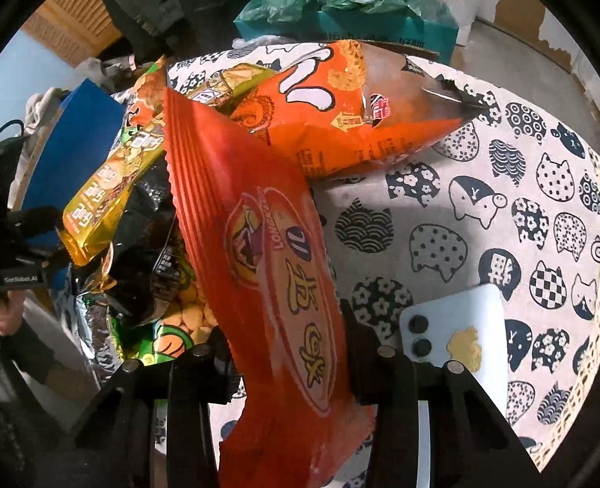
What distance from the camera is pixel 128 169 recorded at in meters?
0.117

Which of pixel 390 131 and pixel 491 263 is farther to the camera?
pixel 491 263

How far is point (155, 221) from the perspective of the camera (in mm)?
103

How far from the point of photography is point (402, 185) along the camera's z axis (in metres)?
0.156

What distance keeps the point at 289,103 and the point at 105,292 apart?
128 mm

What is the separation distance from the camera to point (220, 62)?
213 millimetres

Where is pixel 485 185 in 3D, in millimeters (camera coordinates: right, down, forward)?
(137, -43, 134)

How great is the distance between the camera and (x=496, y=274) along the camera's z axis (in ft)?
0.400

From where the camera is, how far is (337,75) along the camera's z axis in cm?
10.2

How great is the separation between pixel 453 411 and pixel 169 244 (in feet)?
0.452

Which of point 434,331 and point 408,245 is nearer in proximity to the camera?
point 434,331

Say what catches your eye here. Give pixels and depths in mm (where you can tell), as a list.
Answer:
- white phone [458, 337]: 117 mm
- teal box [341, 21]
- orange bag [341, 110]: 104 mm
- red snack bag [263, 247]

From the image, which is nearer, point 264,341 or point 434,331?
point 264,341

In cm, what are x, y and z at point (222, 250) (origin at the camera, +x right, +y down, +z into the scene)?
(-2.1, 0.2, 6.4)

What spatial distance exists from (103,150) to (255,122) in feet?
1.064

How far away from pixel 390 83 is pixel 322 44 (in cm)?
14.3

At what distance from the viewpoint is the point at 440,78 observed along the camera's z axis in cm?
13.9

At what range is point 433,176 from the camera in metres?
0.149
